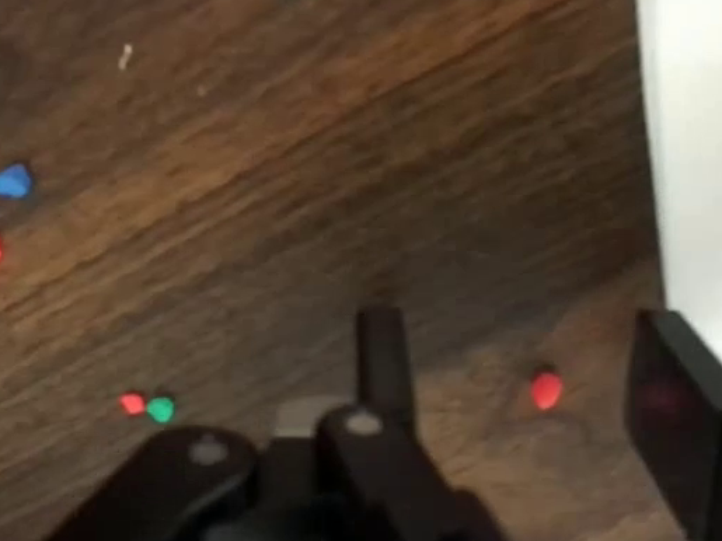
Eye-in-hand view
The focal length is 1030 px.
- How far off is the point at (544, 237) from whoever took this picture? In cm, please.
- Its depth is about 17.8 cm.
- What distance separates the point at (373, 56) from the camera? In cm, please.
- The point at (373, 56) sits about 16.8 cm away.
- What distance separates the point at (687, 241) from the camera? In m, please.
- 0.176 m or so.
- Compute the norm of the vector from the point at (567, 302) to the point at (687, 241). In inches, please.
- Around 0.9 in.
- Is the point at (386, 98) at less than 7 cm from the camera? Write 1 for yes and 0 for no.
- 0
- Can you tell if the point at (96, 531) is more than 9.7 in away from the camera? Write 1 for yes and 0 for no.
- 0
